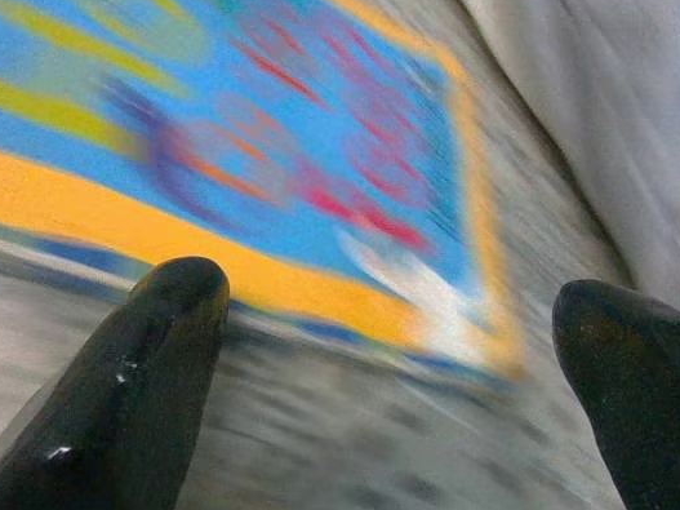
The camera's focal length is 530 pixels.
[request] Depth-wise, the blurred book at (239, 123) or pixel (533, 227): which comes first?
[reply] The nearer one is the blurred book at (239, 123).
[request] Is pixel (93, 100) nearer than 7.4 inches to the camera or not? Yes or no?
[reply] yes
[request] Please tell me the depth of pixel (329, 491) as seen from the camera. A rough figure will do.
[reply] Around 4 inches.
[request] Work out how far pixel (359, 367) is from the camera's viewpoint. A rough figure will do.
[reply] About 5 inches.
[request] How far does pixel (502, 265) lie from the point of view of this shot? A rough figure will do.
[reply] Its depth is about 7 inches.
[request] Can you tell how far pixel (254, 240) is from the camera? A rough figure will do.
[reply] Looks like 5 inches.
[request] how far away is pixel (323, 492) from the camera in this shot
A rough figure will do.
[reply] About 4 inches.
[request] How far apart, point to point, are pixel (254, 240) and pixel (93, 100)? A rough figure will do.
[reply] I'd say 2 inches.
